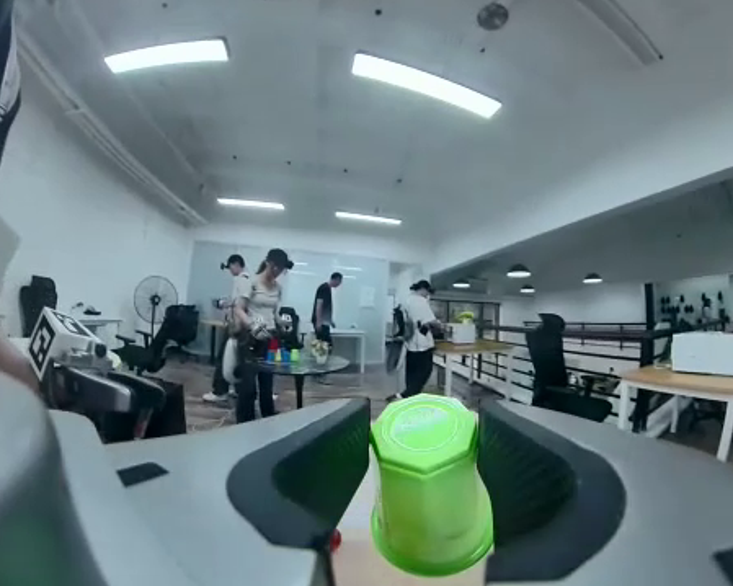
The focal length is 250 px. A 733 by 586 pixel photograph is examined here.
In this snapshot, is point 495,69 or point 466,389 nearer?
point 495,69

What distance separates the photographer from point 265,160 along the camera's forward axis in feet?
14.217

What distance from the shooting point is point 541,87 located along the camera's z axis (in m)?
1.759

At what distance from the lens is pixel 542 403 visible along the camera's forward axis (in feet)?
4.915

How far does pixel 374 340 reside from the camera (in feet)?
18.105

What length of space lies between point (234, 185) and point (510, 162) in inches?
216.33

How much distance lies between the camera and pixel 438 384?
3.752 m

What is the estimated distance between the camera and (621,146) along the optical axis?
4.288ft

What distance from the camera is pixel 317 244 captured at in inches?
213.88

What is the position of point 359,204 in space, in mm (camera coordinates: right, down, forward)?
(-188, -1972, 5413)

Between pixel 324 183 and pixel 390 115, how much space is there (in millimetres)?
2477

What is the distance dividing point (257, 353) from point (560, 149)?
3.789 m

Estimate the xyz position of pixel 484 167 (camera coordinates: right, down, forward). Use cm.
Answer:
(191.2, -214.6, 354.1)

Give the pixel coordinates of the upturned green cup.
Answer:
[430, 492]

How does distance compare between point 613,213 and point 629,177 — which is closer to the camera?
point 629,177

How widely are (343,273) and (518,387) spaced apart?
4060 millimetres

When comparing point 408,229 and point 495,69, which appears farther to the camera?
point 408,229

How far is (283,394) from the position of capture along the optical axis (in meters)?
3.250
